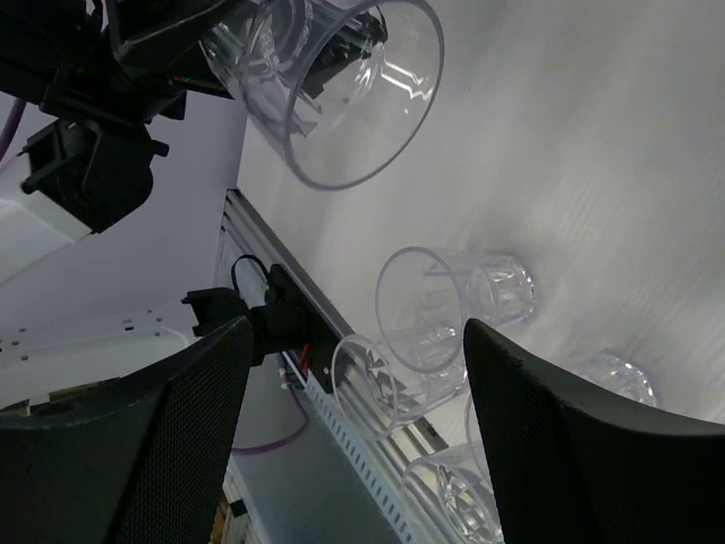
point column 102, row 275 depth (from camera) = 0.726m
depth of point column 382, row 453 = 0.477m
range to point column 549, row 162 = 0.300m
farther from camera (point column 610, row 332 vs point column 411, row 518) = Point column 411, row 518
